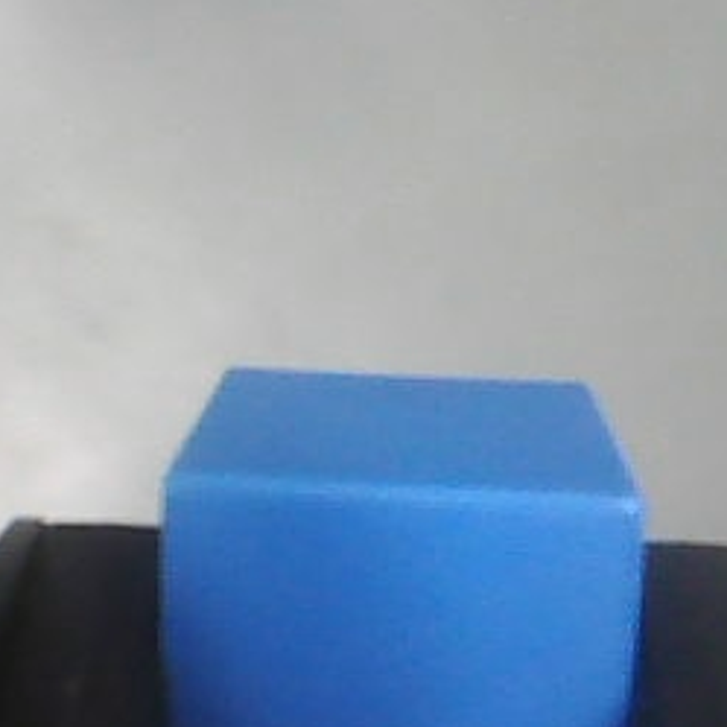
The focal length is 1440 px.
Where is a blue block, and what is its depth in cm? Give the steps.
Pixel: (404, 556)
Edges: (166, 640), (632, 659)
Apparent size = √((632 − 166)² + (659 − 640)²) = 466 px
Actual size ≈ 3.2 cm
Depth = focal length × actual size / apparent size = 1440 × 3.2 / 466 = 9.9 cm
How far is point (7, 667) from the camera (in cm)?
9.5
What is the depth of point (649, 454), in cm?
26.2
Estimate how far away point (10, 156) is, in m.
0.250
